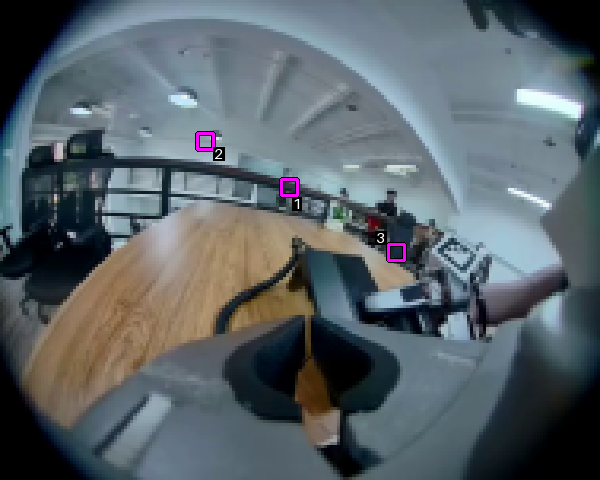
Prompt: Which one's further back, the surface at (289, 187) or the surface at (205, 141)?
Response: surface at (205, 141)

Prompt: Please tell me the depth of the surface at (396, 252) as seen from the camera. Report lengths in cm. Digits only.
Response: 149

